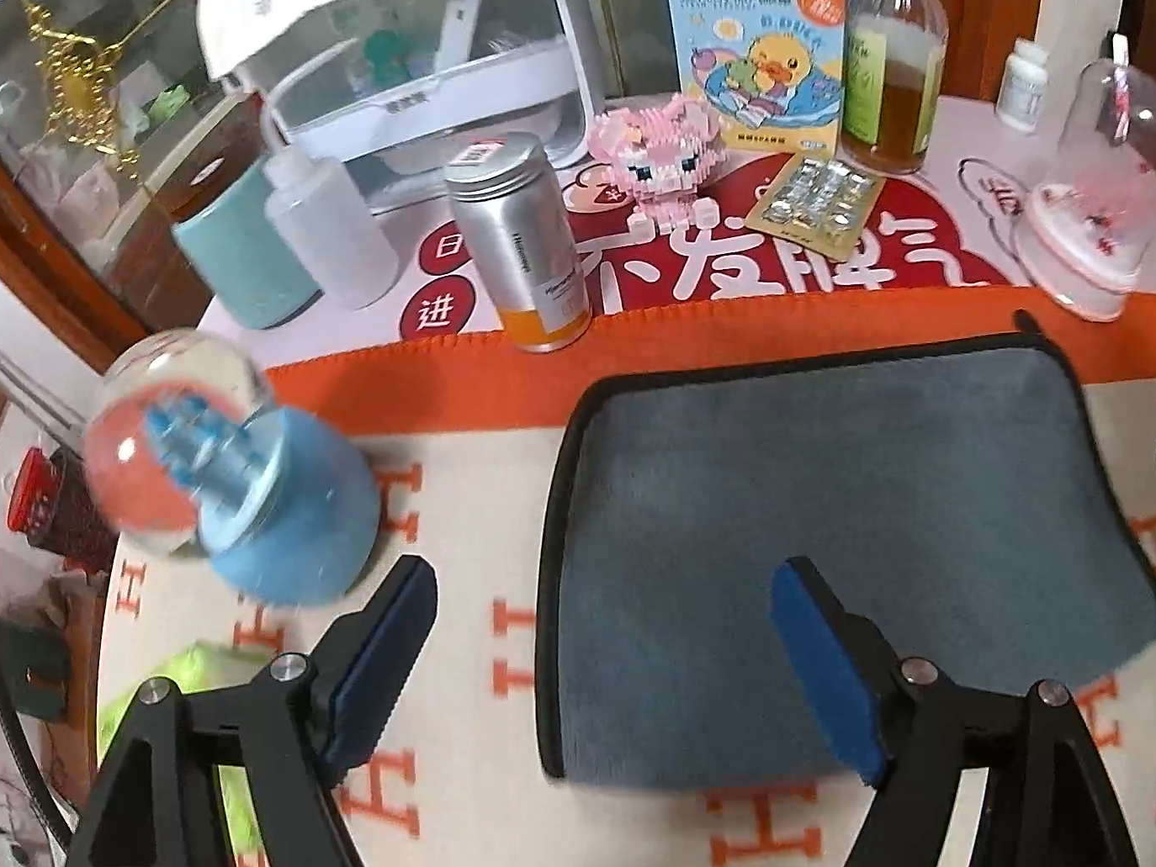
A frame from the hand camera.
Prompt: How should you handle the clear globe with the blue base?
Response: Grip it gently by its sturdy base and avoid knocking or squeezing the clear dome, which may be fragile.

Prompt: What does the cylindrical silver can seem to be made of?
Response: It seems to be made of metal, probably aluminium.

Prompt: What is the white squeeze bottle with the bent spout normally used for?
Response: It is normally used to dispense liquid in a controlled stream.

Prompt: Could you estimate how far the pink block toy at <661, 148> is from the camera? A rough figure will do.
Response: about 27 centimeters

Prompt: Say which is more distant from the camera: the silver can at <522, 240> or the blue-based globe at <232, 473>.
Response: the silver can

